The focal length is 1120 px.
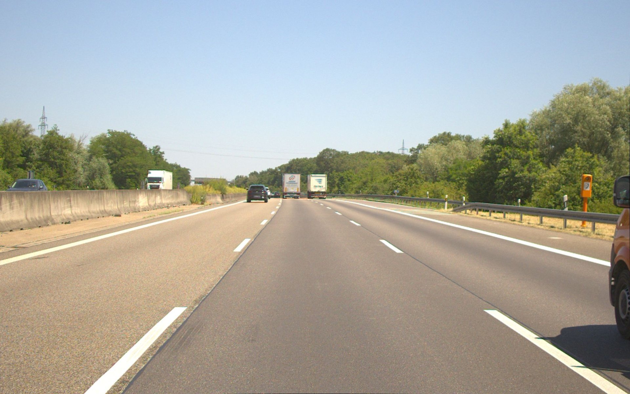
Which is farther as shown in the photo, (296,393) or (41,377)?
(41,377)

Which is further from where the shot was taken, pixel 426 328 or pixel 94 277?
pixel 94 277

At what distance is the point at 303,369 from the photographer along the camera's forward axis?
9129mm

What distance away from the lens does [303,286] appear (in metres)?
16.7

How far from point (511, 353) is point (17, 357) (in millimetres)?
4358

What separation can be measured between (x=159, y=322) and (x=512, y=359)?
13.1 feet

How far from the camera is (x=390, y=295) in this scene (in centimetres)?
1523

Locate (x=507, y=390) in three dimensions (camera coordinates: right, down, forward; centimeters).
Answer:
(144, 144, 829)

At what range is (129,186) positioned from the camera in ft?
174

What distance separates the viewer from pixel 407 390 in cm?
825

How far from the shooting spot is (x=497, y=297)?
15204 millimetres

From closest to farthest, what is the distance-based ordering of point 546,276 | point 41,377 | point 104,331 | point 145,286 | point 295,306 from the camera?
1. point 41,377
2. point 104,331
3. point 295,306
4. point 145,286
5. point 546,276

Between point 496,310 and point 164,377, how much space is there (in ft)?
19.4

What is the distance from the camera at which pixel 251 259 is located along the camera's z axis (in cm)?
2177

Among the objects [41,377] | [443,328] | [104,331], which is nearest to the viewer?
[41,377]

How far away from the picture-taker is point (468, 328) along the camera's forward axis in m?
11.8

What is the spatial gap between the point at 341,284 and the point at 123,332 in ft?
20.3

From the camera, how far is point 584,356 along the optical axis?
9955 millimetres

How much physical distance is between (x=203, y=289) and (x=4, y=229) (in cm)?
1654

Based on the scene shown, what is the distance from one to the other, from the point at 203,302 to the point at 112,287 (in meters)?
2.42

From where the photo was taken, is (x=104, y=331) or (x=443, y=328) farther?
(x=443, y=328)

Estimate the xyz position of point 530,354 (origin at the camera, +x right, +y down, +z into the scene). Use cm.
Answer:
(198, 146, 1025)

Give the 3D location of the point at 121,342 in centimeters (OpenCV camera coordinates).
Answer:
(-177, 138, 1040)
